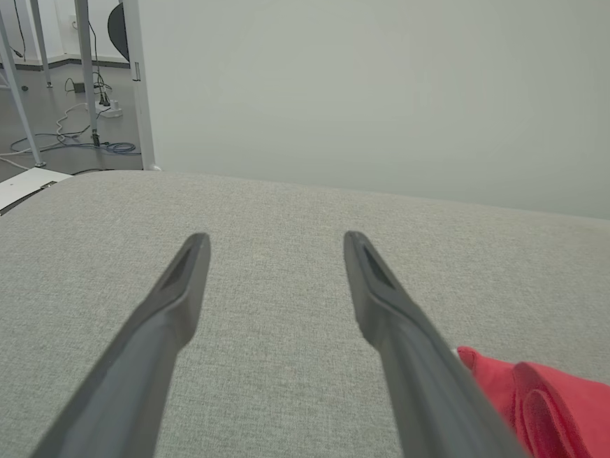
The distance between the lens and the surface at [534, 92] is 60 cm.
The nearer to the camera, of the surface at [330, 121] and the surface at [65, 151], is the surface at [330, 121].
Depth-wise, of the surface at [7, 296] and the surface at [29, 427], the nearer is the surface at [29, 427].
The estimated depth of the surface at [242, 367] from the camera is 22 cm.
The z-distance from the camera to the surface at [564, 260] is 38 cm.
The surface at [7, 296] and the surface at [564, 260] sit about 53 cm from each other.
